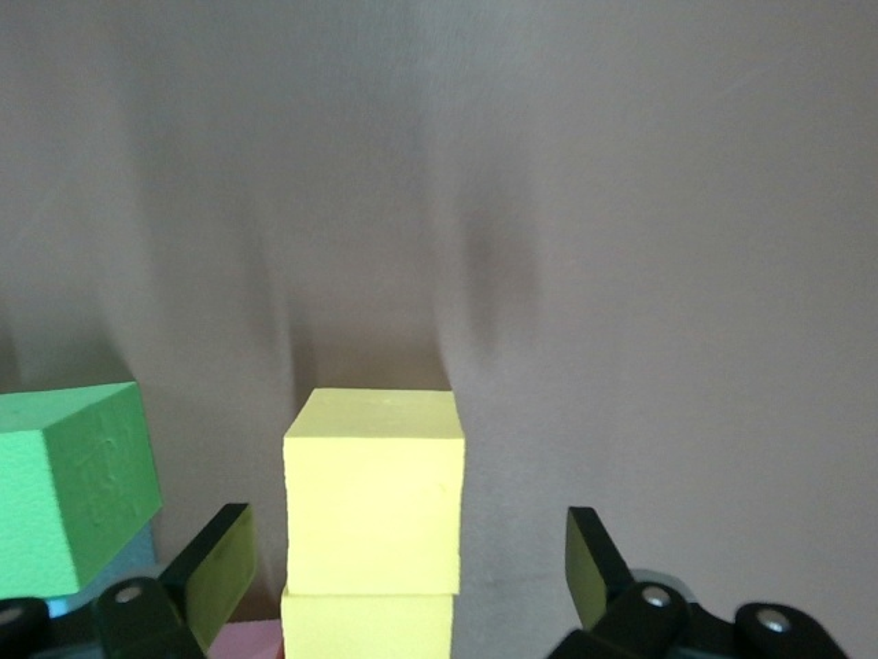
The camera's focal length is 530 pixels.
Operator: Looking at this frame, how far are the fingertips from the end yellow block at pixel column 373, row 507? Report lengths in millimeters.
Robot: It measures 15 mm.
